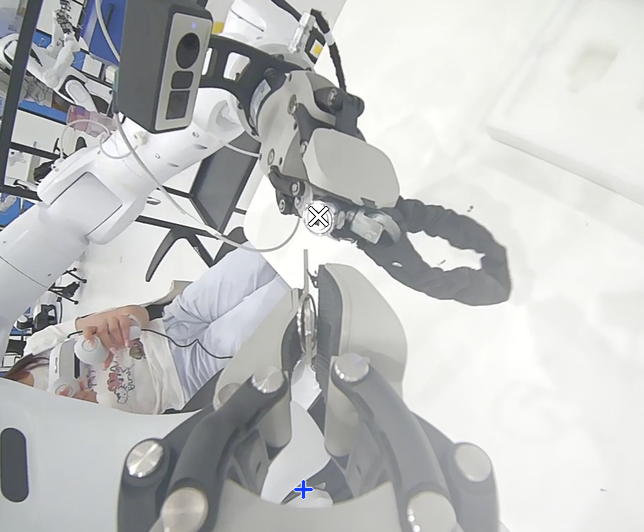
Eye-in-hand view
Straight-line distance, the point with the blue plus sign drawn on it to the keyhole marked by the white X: four hundred ninety-seven millimetres.
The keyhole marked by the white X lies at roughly one hundred sixty-seven millimetres from the camera.
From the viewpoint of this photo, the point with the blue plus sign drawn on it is four hundred ninety-one millimetres away.
